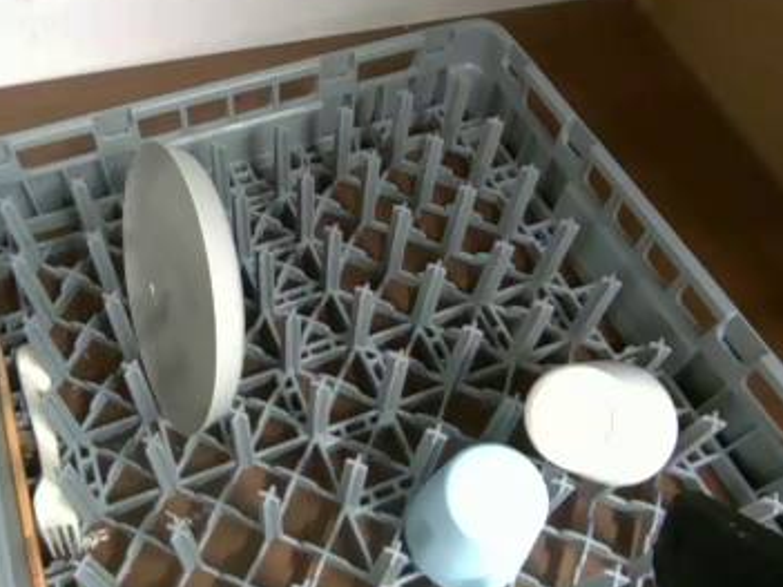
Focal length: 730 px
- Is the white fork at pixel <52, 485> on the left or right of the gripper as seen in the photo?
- Going by the photo, left.
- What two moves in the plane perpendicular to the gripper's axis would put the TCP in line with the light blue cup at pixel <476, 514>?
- It's 10 cm to the right and 22 cm down.
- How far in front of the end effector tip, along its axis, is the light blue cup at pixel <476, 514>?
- About 23 cm.
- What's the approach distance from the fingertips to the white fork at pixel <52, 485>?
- About 30 cm, forward only.
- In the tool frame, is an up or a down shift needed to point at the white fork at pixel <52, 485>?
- In the gripper's own frame, pointing straight at the white fork at pixel <52, 485> requires the gripper to move down.
